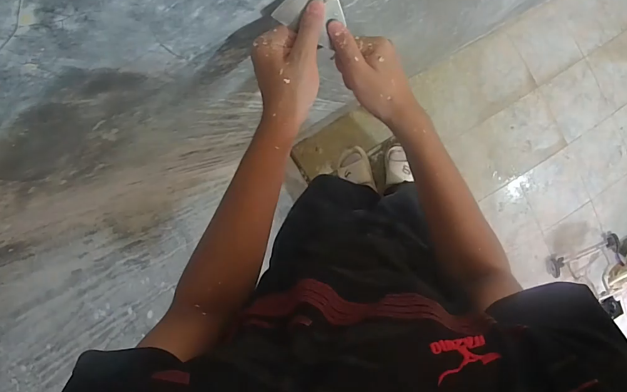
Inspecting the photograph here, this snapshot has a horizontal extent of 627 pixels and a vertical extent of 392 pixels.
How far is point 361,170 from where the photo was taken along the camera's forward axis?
1.369 metres

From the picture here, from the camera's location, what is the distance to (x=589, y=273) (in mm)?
1954

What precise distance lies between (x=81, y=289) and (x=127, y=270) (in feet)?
0.486

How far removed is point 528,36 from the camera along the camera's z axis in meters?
1.821

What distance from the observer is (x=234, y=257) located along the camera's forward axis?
1.317 feet

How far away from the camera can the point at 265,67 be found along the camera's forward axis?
1.229ft

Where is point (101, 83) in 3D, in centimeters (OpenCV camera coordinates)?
(-20.5, -10.5, 31.8)

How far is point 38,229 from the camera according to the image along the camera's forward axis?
2.060 ft

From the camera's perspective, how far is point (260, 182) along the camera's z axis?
1.296 feet

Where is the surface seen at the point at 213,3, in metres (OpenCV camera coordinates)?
(-0.090, -0.168, 0.302)

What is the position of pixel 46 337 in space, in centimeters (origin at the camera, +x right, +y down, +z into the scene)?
(-47.9, 26.3, 53.7)

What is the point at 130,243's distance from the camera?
2.831 feet

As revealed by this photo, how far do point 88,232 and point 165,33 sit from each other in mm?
616

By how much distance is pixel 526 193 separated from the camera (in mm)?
2012
